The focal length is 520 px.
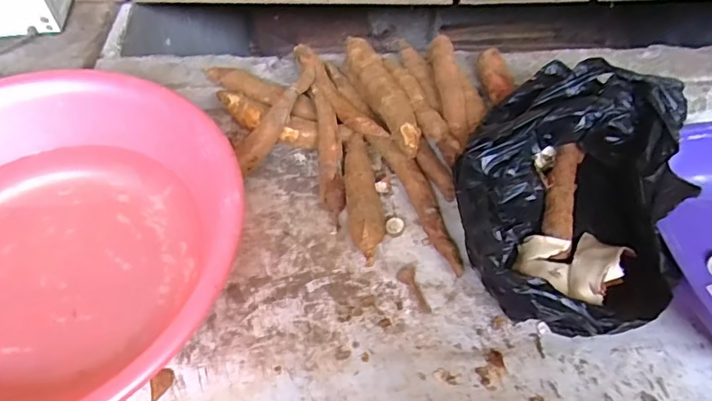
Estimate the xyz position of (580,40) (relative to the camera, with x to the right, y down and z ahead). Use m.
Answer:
(0.665, -0.474, 1.583)

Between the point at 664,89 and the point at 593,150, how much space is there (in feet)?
0.300

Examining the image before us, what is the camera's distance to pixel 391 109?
2.008 ft

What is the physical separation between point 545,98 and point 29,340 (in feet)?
1.890

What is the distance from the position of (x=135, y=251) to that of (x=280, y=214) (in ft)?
0.535

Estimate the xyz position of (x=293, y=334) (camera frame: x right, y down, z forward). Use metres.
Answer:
(-0.063, 0.133, 0.512)

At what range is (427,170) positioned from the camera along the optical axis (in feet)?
2.064

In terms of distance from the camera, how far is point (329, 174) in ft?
1.976

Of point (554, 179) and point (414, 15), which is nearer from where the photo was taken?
point (554, 179)

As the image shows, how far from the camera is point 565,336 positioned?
504mm

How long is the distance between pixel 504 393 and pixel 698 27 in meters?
1.176

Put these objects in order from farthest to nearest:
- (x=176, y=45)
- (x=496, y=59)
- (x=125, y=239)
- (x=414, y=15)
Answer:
(x=414, y=15) → (x=176, y=45) → (x=496, y=59) → (x=125, y=239)

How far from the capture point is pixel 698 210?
0.571 metres

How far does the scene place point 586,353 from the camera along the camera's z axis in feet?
1.618

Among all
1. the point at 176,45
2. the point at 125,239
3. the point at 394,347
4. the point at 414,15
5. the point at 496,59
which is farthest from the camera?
the point at 414,15

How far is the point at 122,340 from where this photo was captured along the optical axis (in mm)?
490

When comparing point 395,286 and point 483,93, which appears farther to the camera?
point 483,93

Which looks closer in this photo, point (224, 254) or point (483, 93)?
point (224, 254)

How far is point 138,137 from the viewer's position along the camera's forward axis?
570 mm

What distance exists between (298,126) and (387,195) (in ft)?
0.457

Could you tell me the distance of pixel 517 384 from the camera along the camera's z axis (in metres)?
0.477

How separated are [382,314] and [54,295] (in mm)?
334

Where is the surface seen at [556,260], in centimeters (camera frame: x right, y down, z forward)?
(20.8, 6.3, 54.5)
